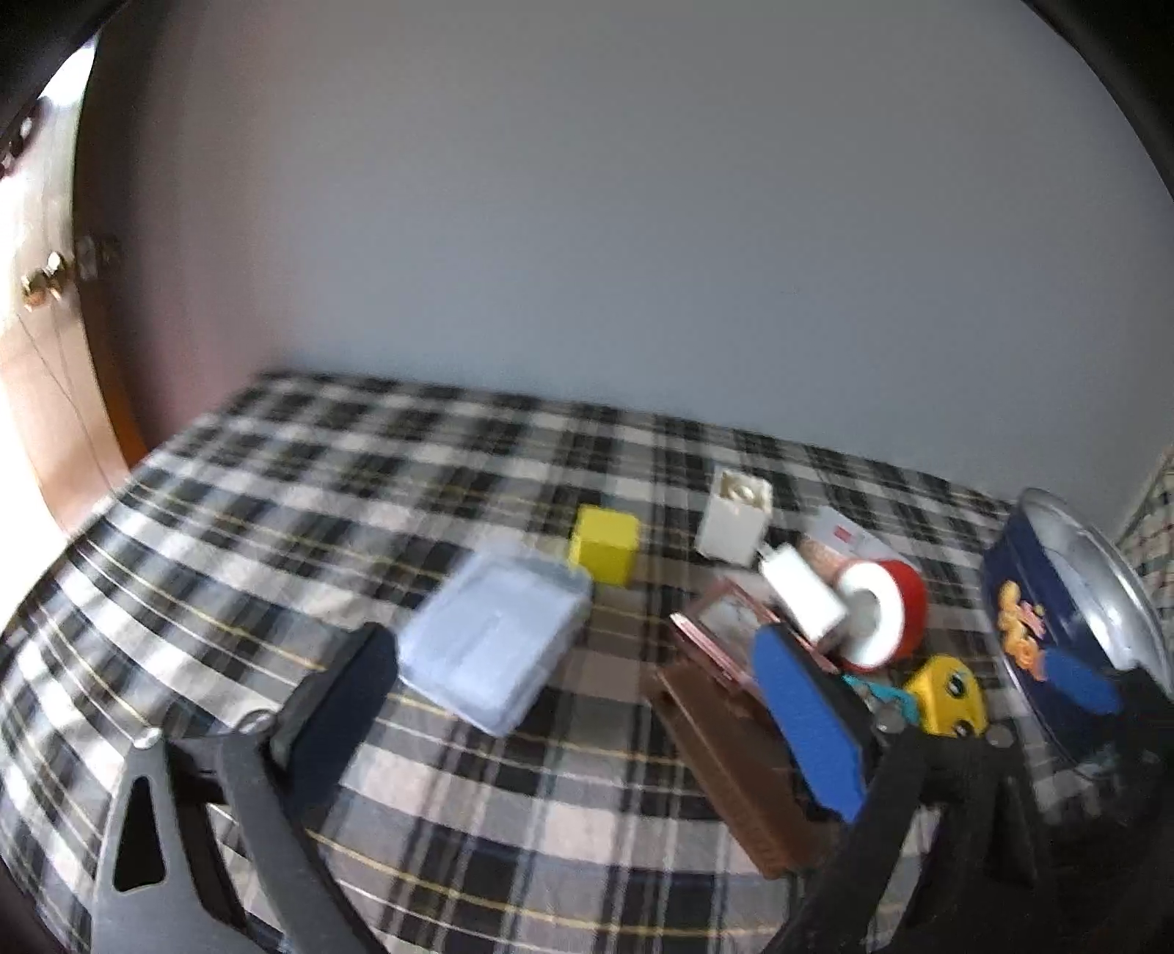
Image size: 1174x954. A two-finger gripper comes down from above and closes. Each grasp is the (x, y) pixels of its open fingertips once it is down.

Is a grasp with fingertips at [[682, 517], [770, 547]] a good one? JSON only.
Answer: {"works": true}

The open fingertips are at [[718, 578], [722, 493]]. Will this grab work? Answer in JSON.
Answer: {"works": true}

